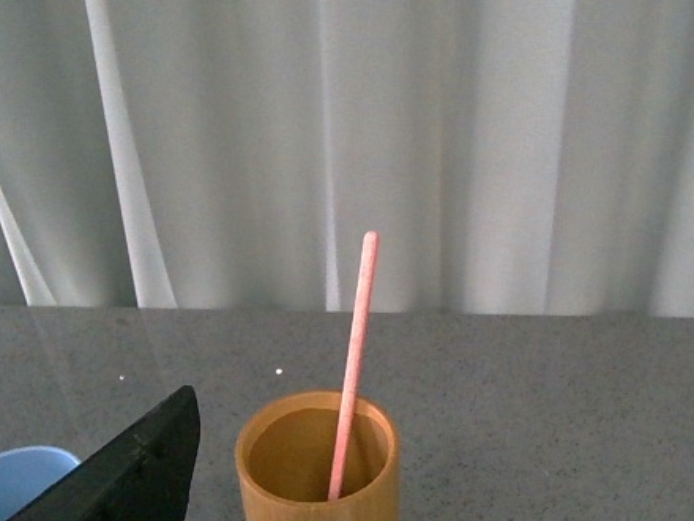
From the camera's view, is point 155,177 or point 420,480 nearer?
point 420,480

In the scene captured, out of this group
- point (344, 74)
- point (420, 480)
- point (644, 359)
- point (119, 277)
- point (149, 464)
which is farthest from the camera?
point (119, 277)

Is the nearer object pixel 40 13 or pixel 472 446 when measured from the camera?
pixel 472 446

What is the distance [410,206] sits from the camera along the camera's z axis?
60.4 centimetres

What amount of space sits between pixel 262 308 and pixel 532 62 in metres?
0.386

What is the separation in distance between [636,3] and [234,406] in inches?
18.46

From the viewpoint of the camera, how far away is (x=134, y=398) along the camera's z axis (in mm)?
559

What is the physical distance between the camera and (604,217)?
1.908ft

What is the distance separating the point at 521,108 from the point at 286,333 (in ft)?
1.013

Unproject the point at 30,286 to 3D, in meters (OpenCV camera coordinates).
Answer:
(-0.334, 0.028, 0.688)

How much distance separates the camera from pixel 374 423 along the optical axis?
33.6cm

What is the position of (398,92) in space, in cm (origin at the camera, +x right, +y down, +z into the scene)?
(4.5, -14.5, 54.0)

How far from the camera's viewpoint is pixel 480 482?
0.450 meters

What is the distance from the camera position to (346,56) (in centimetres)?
51.9

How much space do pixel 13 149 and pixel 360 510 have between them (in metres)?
0.487

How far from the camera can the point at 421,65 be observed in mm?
536

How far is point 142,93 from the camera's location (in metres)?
0.550

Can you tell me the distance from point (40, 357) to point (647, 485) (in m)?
0.547

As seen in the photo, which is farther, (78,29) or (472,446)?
(78,29)

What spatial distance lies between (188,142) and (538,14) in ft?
1.062

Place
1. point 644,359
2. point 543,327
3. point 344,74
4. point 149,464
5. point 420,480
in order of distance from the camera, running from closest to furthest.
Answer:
1. point 149,464
2. point 420,480
3. point 344,74
4. point 644,359
5. point 543,327

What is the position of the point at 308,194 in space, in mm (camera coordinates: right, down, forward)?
(-38, -66, 636)

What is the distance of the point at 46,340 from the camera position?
2.109 feet
